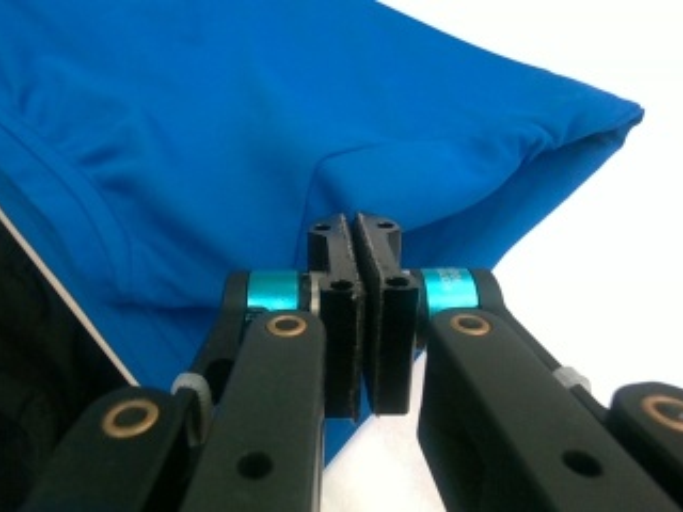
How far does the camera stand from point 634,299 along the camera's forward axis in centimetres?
22.5

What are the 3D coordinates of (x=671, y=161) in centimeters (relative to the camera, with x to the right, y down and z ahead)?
(16.0, -4.6, 23.9)

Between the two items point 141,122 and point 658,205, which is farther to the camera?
point 658,205

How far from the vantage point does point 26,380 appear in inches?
12.20

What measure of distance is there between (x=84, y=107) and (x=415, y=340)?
0.620 feet

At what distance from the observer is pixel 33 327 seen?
13.22 inches

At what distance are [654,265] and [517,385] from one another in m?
0.207

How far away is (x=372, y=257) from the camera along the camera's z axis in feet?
0.315

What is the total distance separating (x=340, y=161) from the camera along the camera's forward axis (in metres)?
0.184

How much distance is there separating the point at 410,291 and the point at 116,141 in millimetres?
158

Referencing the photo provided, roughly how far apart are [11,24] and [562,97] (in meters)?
0.262

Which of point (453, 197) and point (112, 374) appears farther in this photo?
point (112, 374)

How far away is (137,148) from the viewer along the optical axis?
18.5 centimetres

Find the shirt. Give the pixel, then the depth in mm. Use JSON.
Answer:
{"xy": [225, 97], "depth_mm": 205}

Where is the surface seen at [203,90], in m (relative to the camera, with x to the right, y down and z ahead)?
(-0.063, -0.076, 0.207)

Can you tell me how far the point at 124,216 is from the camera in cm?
17.7

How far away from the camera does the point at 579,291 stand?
227 millimetres

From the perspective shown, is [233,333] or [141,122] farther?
[141,122]
